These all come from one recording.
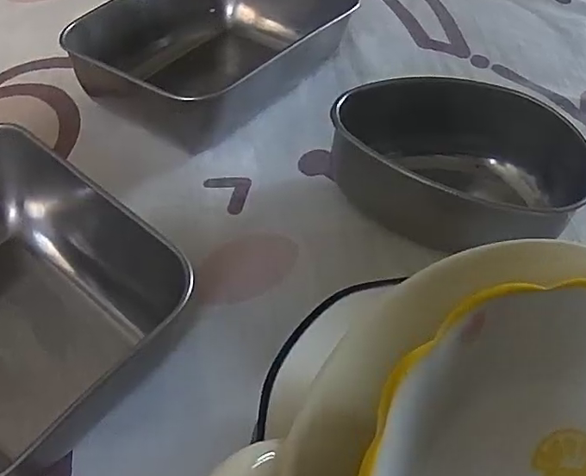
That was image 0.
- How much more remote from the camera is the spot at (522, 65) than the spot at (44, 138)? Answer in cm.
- The range offset of the spot at (522, 65) beyond the spot at (44, 138) is 7.8 centimeters.
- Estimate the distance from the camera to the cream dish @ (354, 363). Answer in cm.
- Measured from the camera, the cream dish @ (354, 363) is 16.8 centimeters away.
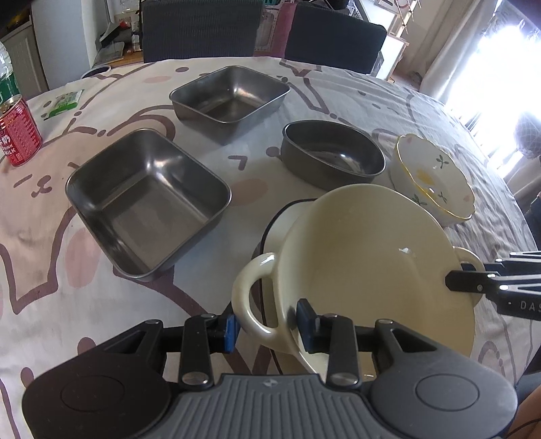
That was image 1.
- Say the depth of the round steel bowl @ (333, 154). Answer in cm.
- Measured from the camera, the round steel bowl @ (333, 154) is 30.4 centimeters away.
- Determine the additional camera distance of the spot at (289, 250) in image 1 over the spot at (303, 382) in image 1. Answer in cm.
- Depth-wise, the spot at (289, 250) in image 1 exceeds the spot at (303, 382) in image 1 by 10.0 centimeters.
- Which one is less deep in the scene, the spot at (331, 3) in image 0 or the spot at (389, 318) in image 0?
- Weighing the spot at (331, 3) in image 0 against the spot at (389, 318) in image 0 for camera distance, the nearer is the spot at (389, 318) in image 0.
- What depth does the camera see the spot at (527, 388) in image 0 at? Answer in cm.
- The camera sees the spot at (527, 388) in image 0 at a depth of 18.5 centimeters.
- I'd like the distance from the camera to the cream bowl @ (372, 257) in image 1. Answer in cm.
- The depth of the cream bowl @ (372, 257) in image 1 is 21.0 centimeters.
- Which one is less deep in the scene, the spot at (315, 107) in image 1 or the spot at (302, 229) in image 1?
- Of the two, the spot at (315, 107) in image 1 and the spot at (302, 229) in image 1, the one nearest the camera is the spot at (302, 229) in image 1.
